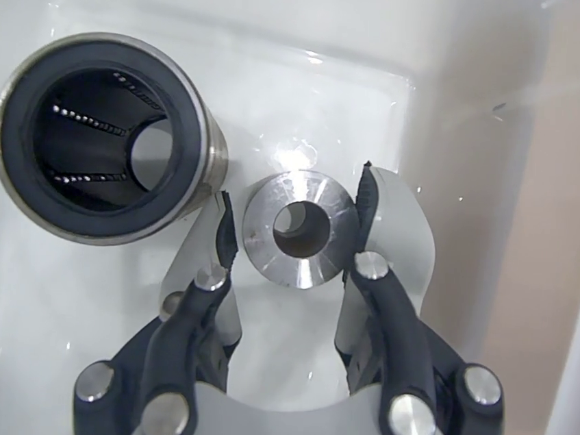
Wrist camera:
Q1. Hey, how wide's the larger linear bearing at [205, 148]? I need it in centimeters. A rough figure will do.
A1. 5

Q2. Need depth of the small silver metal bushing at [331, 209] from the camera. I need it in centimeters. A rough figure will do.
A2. 10

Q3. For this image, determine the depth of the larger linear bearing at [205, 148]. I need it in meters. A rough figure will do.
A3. 0.08

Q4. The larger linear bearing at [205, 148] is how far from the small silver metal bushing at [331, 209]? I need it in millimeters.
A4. 42

